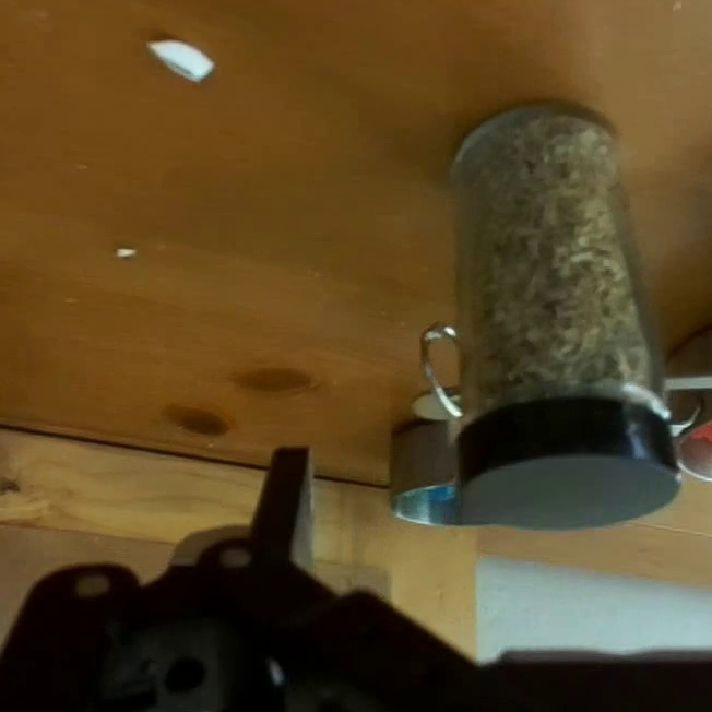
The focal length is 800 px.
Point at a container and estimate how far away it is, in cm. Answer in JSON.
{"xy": [567, 465], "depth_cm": 14.1}
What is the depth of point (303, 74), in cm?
17.9
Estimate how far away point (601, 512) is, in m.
0.158
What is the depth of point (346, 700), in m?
0.085
